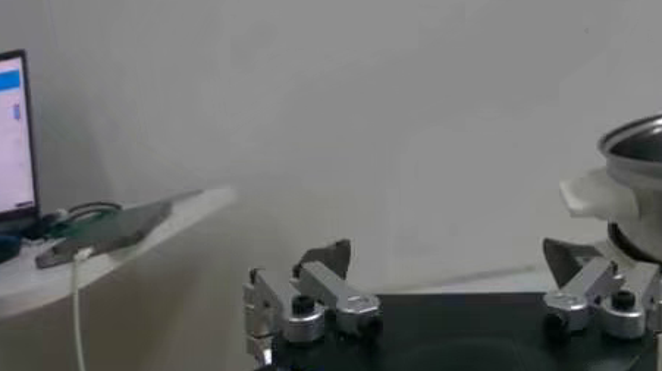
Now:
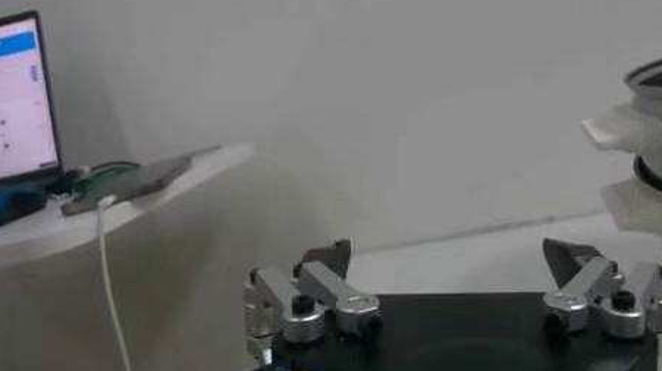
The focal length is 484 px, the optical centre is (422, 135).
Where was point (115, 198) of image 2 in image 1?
[91, 251]
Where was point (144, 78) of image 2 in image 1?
[129, 118]
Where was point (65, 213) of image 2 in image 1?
[39, 265]
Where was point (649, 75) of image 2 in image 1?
[622, 138]
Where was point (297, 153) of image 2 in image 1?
[279, 197]
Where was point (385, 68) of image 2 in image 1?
[370, 115]
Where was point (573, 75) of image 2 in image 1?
[553, 127]
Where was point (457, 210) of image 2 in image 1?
[438, 257]
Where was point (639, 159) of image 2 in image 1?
[612, 225]
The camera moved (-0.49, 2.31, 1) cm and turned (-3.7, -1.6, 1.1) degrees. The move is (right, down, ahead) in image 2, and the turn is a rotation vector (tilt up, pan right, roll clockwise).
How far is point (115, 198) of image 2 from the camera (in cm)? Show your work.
Match in image 1: (91, 251)
Lens distortion: small
With the camera's turn undone = (91, 251) rotated by (3.7, 1.6, -1.1) degrees = (117, 223)
Parallax in y = 223 − 198 = 25 px
Pixels from centre = 223 − 135 = 88 px
Depth = (focal length × move down − pixels from centre × move ahead) ÷ parallax = (484 × 2.31 − 88 × 1) ÷ 25 = (1118.04 − 88) ÷ 25 = 1030.04 ÷ 25 = 41.2 cm
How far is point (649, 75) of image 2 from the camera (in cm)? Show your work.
Match in image 1: (622, 138)
Lens distortion: small
With the camera's turn undone = (622, 138) rotated by (3.7, 1.6, -1.1) degrees = (638, 103)
Parallax in y = 103 − 75 = 28 px
Pixels from centre = 103 − 135 = -32 px
Depth = (focal length × move down − pixels from centre × move ahead) ÷ parallax = (484 × 2.31 − (-32) × 1) ÷ 28 = (1118.04 − (-32)) ÷ 28 = 1150.04 ÷ 28 = 41.1 cm
